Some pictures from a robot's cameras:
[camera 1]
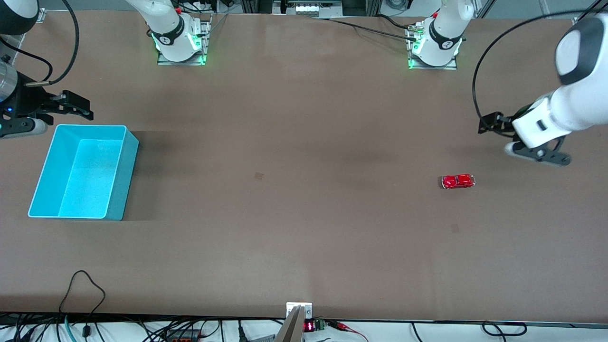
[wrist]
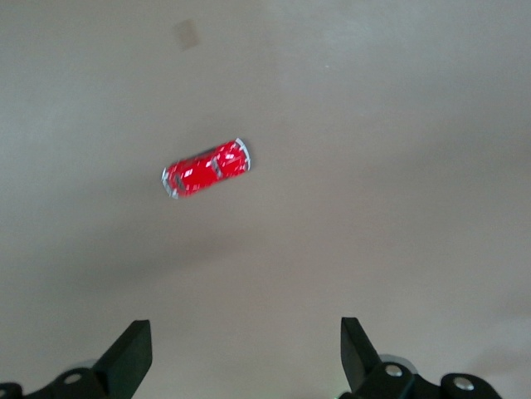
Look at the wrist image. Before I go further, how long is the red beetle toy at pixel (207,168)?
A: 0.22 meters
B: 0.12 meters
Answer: B: 0.12 meters
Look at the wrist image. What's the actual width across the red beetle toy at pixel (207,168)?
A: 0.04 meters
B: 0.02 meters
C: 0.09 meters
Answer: A: 0.04 meters
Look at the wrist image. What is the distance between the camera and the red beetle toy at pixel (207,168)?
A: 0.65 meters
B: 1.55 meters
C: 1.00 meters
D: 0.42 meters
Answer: D: 0.42 meters
